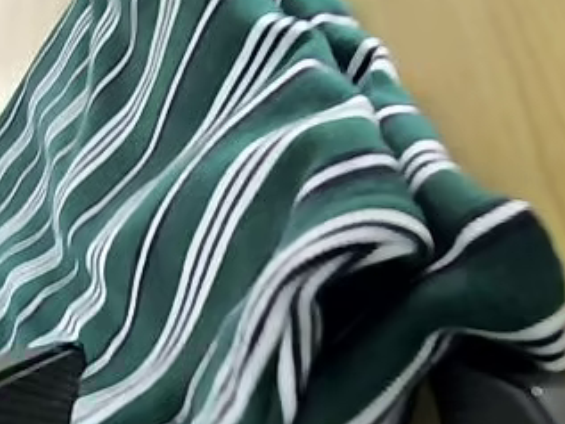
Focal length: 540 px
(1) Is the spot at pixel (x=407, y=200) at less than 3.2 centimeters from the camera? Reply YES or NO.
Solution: NO
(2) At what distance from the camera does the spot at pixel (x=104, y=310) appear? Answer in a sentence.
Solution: It's 13.7 centimeters away.
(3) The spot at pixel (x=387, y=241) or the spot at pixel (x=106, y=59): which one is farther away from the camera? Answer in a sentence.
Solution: It would be the spot at pixel (x=106, y=59).
